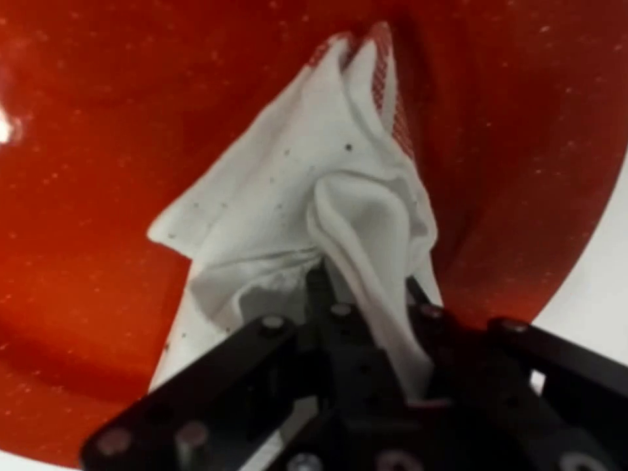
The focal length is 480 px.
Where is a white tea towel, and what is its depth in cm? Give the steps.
Location: (309, 193)
Opposite edges: (159, 216), (430, 209)
Size in pixels = √((430 − 159)² + (216 − 209)²) = 271 px
True size ≈ 8.9 cm
Distance = focal length × true size / size in pixels = 480 × 8.9 / 271 = 15.8 cm
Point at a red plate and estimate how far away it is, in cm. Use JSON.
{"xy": [44, 112], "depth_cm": 14.9}
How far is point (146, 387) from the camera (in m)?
0.21
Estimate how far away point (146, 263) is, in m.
0.18
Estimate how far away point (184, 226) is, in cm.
16.3
